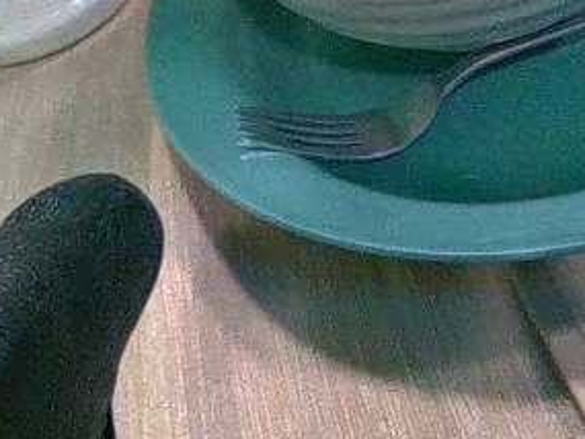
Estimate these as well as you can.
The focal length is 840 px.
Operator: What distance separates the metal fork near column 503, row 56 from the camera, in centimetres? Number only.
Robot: 24.5
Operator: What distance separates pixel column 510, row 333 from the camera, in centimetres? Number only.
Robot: 21.3
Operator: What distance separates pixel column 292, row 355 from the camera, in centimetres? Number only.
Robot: 22.8
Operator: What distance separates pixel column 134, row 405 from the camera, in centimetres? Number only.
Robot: 23.5
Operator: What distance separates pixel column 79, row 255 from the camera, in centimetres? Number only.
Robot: 8.3
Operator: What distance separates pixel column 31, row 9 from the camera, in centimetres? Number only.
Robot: 32.8
